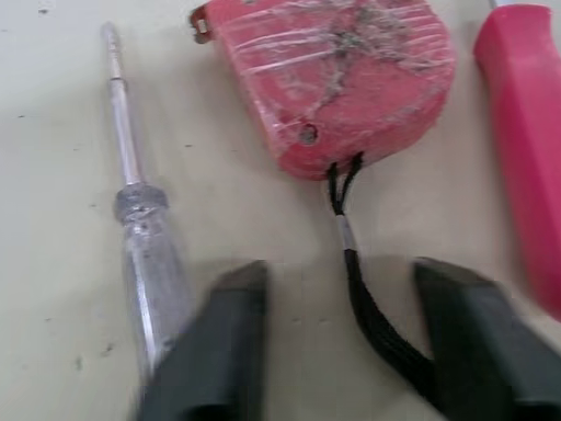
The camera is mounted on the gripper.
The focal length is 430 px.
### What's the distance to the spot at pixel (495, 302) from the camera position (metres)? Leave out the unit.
0.069

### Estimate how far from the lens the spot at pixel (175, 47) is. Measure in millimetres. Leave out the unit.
131

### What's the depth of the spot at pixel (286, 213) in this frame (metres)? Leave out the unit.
0.110

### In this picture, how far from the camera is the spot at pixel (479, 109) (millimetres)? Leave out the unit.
121

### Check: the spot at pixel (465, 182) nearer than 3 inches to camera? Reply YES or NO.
NO

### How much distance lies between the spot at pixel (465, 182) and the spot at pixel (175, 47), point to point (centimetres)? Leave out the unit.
9.1

